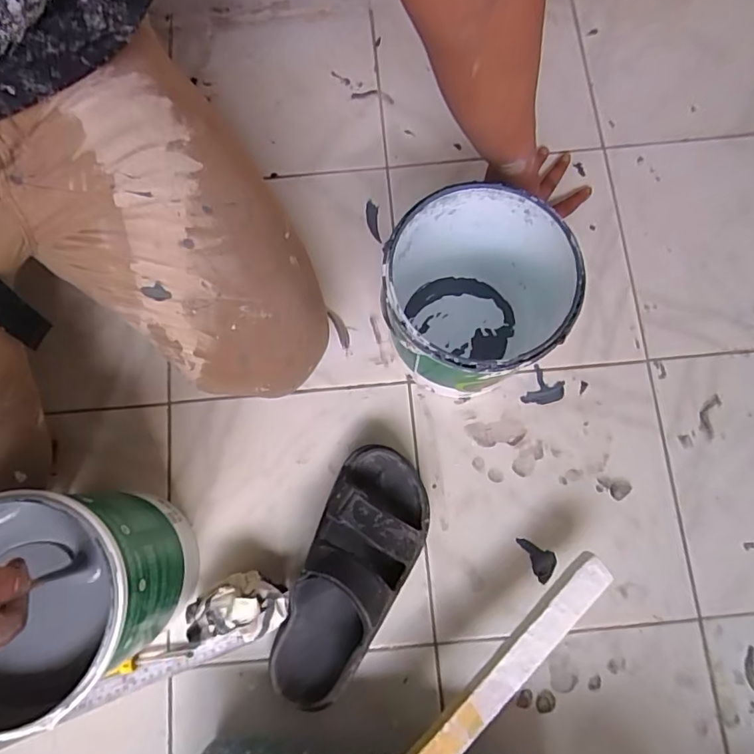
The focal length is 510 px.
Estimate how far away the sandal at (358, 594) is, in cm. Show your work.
Endpoints: (404, 456), (302, 710)
Actual size ≈ 29.9 cm
Apparent size = √((404 - 302)² + (710 - 456)²) = 274 px
Distance = focal length × actual size / apparent size = 510 × 29.9 / 274 = 55.7 cm
